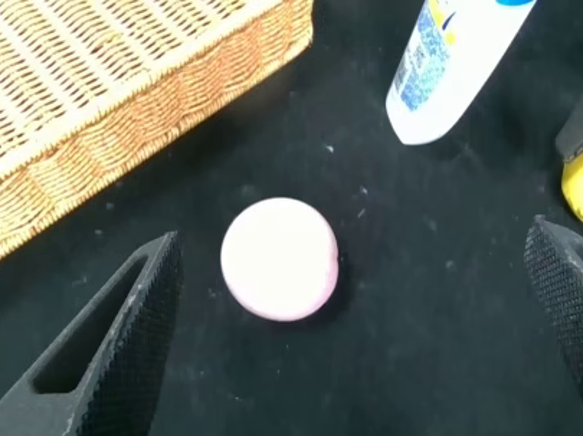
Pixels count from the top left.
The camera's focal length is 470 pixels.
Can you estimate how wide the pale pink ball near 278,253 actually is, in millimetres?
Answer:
64 mm, roughly.
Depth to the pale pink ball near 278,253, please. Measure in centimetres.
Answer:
The depth is 25.1 cm.
